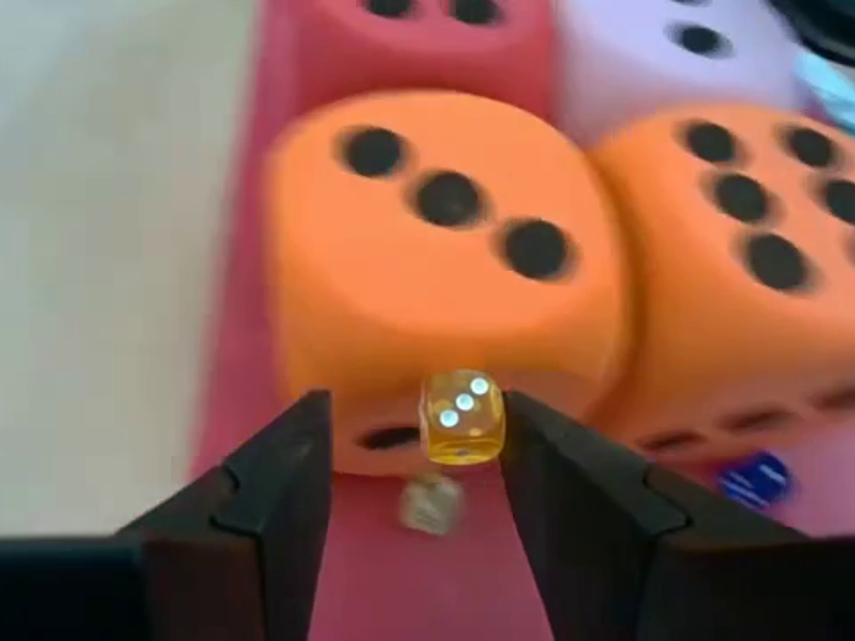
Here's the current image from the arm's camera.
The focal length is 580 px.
Hey, is the hand aimed at the orange die @ column 424, row 267 to within about 1.4 centimetres? Return JSON. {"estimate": false}
gap between jaw tips and the small yellow die @ column 460, row 419? (Unit: cm) Return JSON. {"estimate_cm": 1.0}
Along the approach direction, how far is the orange die @ column 424, row 267 past the fingertips? (Unit: cm) Return JSON. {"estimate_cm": 1.8}
